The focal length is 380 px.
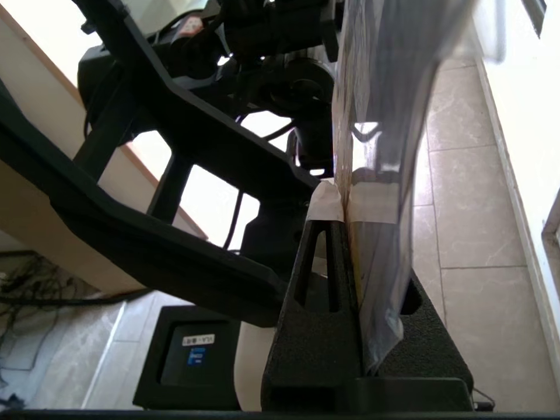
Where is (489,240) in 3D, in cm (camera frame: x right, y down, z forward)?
(79.0, 11.5, 137.2)

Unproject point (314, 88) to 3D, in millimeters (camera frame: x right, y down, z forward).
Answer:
(43, -148, 466)

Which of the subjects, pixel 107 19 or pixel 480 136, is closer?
pixel 107 19

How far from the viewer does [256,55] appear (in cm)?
43.8

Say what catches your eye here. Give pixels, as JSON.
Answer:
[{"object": "card", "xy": [385, 117]}]

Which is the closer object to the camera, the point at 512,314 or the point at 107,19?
the point at 107,19

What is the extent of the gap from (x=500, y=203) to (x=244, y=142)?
5.047 feet

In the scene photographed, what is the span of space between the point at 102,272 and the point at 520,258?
1570 mm

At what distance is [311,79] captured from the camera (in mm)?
456

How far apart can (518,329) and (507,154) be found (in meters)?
0.719

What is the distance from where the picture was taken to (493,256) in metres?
1.329

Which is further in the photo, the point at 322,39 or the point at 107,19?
the point at 322,39

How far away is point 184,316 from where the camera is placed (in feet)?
1.504

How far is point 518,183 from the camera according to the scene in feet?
4.530

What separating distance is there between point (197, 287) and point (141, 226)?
41 millimetres

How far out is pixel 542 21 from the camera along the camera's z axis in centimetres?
111.8

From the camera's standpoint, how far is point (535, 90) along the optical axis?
110.4 centimetres

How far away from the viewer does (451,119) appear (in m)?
1.839
